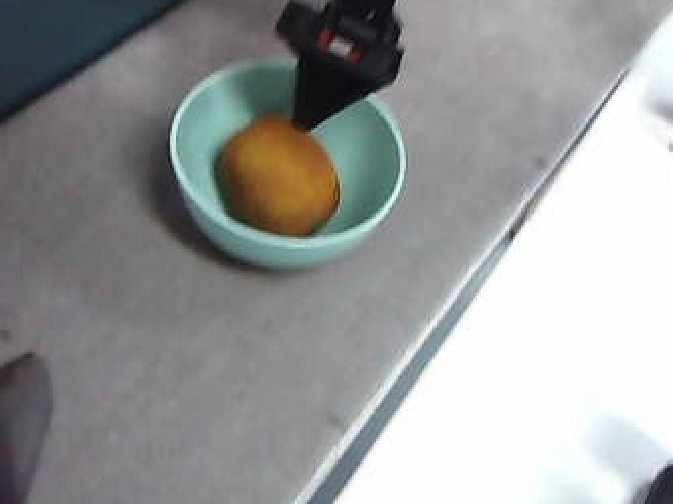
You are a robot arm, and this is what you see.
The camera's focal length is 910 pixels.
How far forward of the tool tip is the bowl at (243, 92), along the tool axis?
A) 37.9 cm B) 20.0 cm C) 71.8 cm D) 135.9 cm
A

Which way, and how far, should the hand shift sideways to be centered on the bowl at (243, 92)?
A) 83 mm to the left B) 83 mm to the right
A

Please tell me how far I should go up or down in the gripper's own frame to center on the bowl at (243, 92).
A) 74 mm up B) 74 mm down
B

